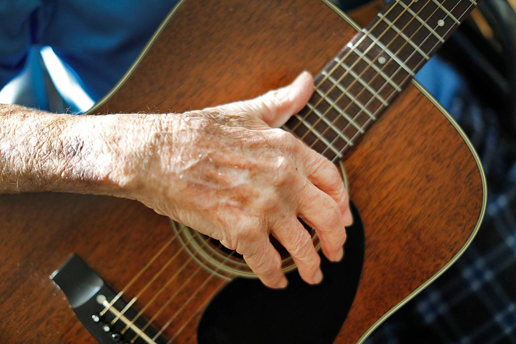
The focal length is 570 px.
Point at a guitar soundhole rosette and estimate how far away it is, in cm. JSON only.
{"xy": [229, 257], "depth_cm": 50.9}
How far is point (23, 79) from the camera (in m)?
0.607
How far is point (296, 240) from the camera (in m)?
0.473
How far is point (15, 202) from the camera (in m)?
0.488
